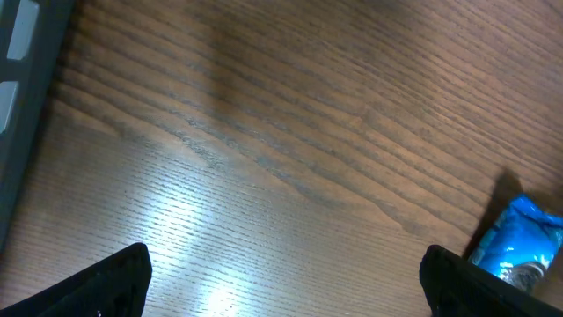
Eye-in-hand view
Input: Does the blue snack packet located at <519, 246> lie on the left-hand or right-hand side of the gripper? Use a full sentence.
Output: With the gripper as reference, the blue snack packet located at <519, 246> sits to the right.
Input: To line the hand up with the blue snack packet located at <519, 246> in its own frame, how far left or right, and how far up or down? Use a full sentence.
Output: In gripper coordinates, pointing the fingers straight at the blue snack packet located at <519, 246> calls for a shift of 7.2 inches to the right and 3.4 inches down.
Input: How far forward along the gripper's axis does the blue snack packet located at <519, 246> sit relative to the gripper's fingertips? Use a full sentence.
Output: The forward offset of the blue snack packet located at <519, 246> from the gripper's fingertips along the gripper's axis is 3.8 inches.
